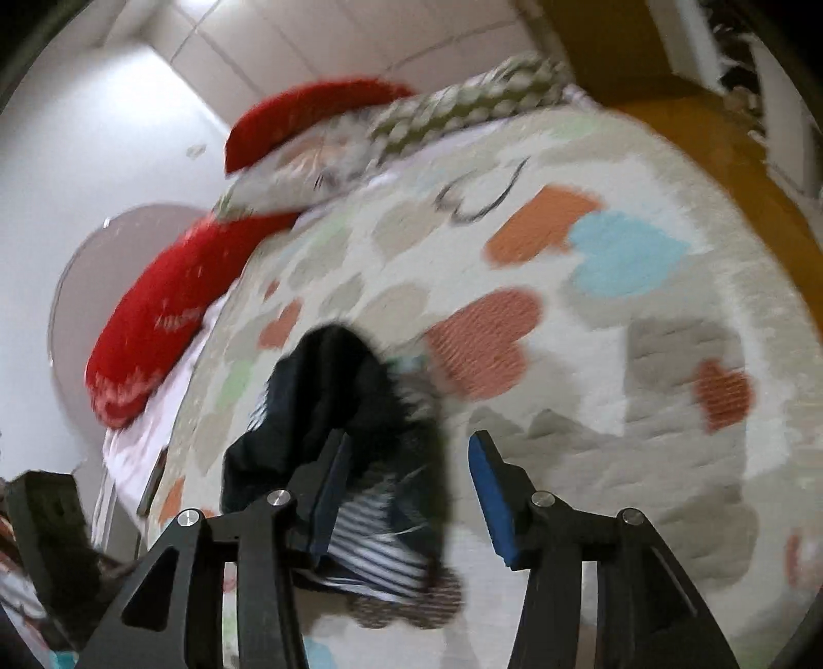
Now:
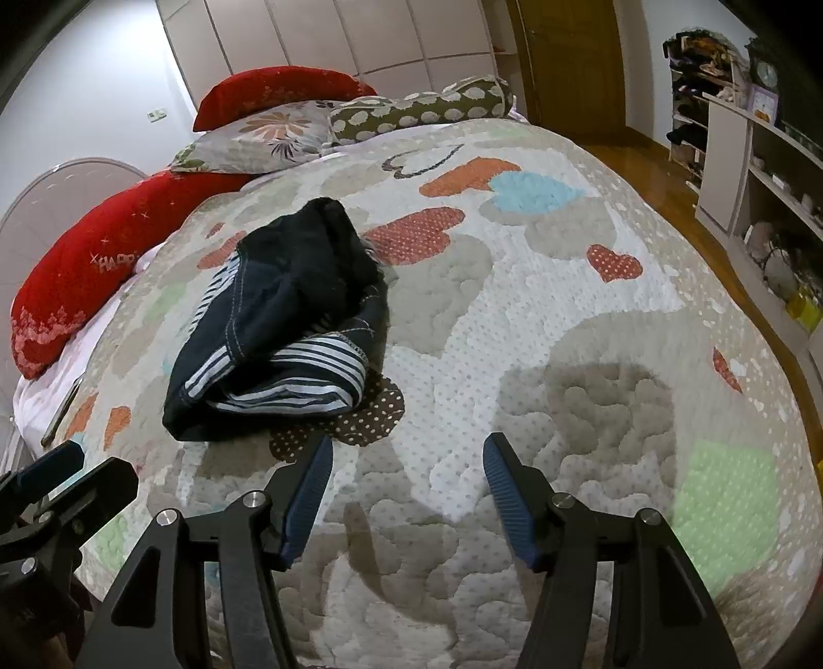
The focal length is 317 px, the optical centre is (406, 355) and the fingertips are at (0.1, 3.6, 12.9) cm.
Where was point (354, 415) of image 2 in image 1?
[419, 605]
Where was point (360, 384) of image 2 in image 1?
[420, 586]
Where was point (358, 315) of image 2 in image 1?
[408, 500]
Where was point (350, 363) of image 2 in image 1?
[404, 572]
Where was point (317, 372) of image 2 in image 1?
[376, 577]
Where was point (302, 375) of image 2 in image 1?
[361, 573]
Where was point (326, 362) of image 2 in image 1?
[380, 570]
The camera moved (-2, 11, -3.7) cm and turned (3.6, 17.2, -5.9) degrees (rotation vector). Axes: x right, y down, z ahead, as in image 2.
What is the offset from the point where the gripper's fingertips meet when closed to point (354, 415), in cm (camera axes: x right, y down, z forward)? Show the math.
In image 1: (419, 605)
Lens distortion: too large to triangulate
Estimated depth ≈ 16.1 cm
Right of the camera = (x - centre x) × depth / focal length = (354 - 406) × 16.1 / 317 = -2.6 cm
Down from the camera = (y - centre y) × depth / focal length = (415 - 355) × 16.1 / 317 = 3.0 cm
From the fingertips = (right, down, depth) - fingertips = (-2.6, 3.0, 16.1) - (0.1, 3.6, 12.9) = (-2.7, -0.6, 3.2) cm
Between the fingers? no
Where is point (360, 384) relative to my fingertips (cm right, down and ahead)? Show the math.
In image 1: (420, 586)
Lens distortion: too large to triangulate
Estimated depth ≈ 15.6 cm
Right of the camera = (x - centre x) × depth / focal length = (360 - 406) × 15.6 / 317 = -2.3 cm
Down from the camera = (y - centre y) × depth / focal length = (384 - 355) × 15.6 / 317 = 1.4 cm
From the fingertips = (right, down, depth) - fingertips = (-2.3, 1.4, 15.6) - (0.1, 3.6, 12.9) = (-2.4, -2.2, 2.7) cm
Between the fingers? no
